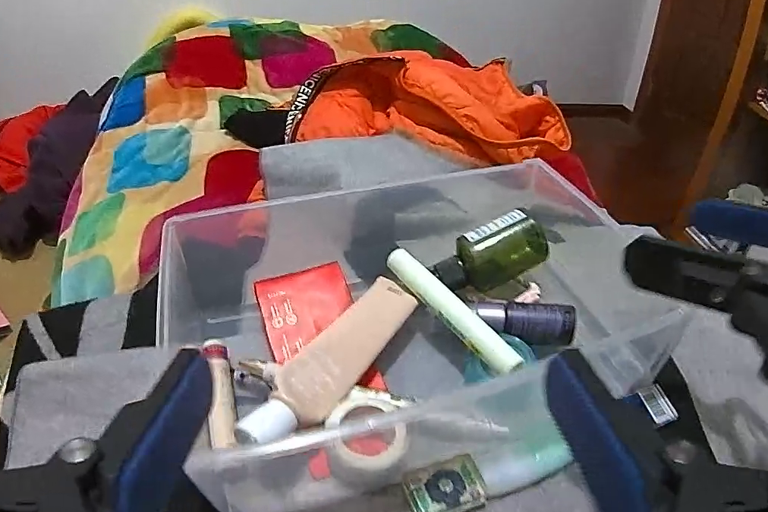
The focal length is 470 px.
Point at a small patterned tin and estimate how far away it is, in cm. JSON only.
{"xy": [446, 491], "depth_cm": 18.7}
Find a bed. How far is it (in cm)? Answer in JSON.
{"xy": [136, 162], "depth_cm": 60.4}
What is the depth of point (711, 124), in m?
1.709
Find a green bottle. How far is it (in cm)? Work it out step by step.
Location: (502, 247)
Edge pixels: (461, 270), (546, 229)
Apparent span = sqrt((546 - 461)^2 + (270 - 229)^2) = 94 px
Physical span ≈ 6.2 cm
Depth = focal length * physical span / apparent span = 470 * 6.2 / 94 = 31.0 cm
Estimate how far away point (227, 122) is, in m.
0.681
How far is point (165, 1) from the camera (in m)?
1.390
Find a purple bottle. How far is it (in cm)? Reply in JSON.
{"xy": [531, 321], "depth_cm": 25.8}
